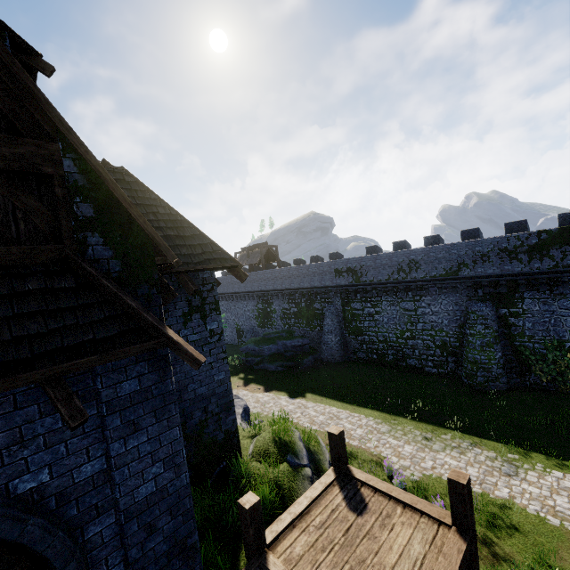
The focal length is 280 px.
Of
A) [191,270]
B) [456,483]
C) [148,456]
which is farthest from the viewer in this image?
[191,270]

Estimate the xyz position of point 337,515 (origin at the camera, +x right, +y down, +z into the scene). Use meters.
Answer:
(1.20, 5.22, 6.46)

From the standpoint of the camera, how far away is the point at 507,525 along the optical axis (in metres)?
9.70

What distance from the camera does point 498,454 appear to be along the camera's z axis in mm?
13094

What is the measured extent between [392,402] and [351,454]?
5988 mm

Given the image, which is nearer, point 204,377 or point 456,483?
point 456,483

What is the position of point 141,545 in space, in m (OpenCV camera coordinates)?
(-1.98, 3.59, 3.92)

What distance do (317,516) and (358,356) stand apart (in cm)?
2318

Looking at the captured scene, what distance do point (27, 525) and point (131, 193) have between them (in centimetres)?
709

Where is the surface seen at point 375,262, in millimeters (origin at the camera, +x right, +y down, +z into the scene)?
(8083, -2031, 25484)

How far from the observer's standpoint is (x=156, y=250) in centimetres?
430

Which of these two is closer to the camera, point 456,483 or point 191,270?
point 456,483

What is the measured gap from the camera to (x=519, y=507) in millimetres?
10289

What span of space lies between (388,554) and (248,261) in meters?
35.5

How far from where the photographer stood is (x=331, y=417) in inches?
717

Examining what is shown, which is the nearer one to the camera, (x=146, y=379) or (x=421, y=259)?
(x=146, y=379)

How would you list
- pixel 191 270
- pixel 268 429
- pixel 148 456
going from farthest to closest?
1. pixel 268 429
2. pixel 191 270
3. pixel 148 456

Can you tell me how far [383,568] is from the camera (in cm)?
522

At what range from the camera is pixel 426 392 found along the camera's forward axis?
1981 cm

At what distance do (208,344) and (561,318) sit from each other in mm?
21553

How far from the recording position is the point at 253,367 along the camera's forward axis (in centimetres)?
3022

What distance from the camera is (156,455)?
412cm

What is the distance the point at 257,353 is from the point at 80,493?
2765cm
